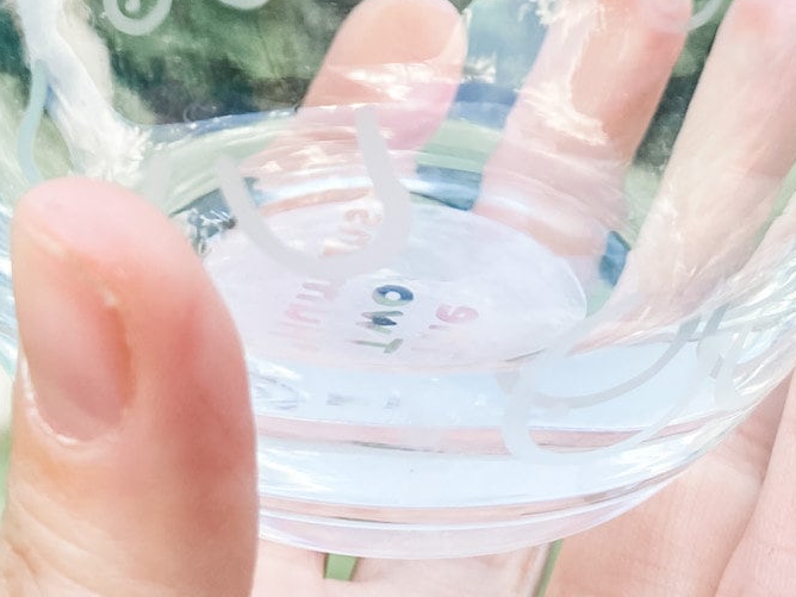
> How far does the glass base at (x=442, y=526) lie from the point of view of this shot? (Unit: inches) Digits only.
10.0
